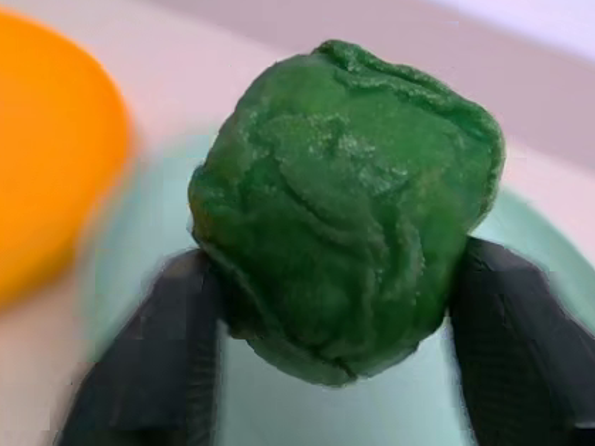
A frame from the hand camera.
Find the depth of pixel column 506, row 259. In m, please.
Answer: 0.084 meters.
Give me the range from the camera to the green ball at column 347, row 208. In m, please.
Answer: 0.079 meters.
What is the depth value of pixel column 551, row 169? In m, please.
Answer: 0.338 meters.
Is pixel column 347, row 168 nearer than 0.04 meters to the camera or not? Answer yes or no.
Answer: No.
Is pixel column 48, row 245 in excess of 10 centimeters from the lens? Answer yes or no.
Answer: Yes.
